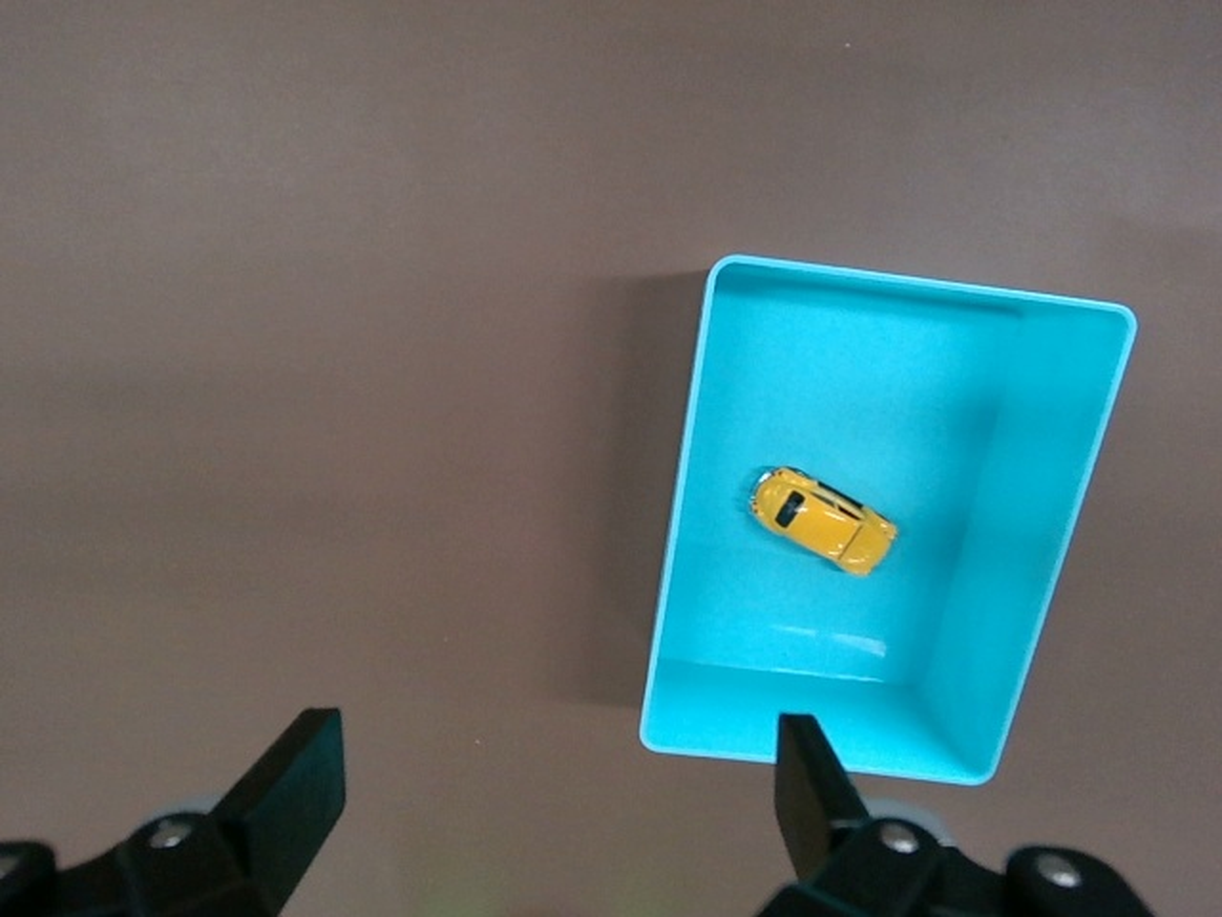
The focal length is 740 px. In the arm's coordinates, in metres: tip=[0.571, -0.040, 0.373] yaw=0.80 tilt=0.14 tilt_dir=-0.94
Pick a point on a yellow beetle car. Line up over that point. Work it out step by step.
Yellow beetle car: at (795, 507)
Going straight down, the gripper lands at: (607, 410)
Offset right in the image ≈ 0.129 m
Offset up in the image ≈ -0.063 m
Image right, in the arm's axes = (cos(yaw), sin(yaw)) = (cos(0.80), sin(0.80)) = (0.697, 0.717)
Image up, in the arm's axes = (-sin(yaw), cos(yaw)) = (-0.717, 0.697)
Move = offset right × image right + offset up × image up = 0.129 × (0.697, 0.717) + (-0.063) × (-0.717, 0.697) = (0.135, 0.049) m
New position = tip + move = (0.571, -0.040) + (0.135, 0.049) = (0.706, 0.009) m
Distance to move = √(0.135² + 0.049²) = 0.144 m
Lined up before the move (within 0.02 m)? 0.144 ≥ 0.02, so no
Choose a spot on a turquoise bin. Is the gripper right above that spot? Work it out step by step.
Turquoise bin: at (948, 402)
Going straight down, the gripper lands at: (607, 410)
Offset right in the image ≈ 0.243 m
Offset up in the image ≈ 0.004 m
Image right, in the arm's axes = (cos(yaw), sin(yaw)) = (cos(0.80), sin(0.80)) = (0.697, 0.717)
Image up, in the arm's axes = (-sin(yaw), cos(yaw)) = (-0.717, 0.697)
Move = offset right × image right + offset up × image up = 0.243 × (0.697, 0.717) + 0.004 × (-0.717, 0.697) = (0.167, 0.177) m
New position = tip + move = (0.571, -0.040) + (0.167, 0.177) = (0.738, 0.137) m
Distance to move = √(0.167² + 0.177²) = 0.243 m
Lined up (within 0.02 m)? 0.243 ≥ 0.02, so no
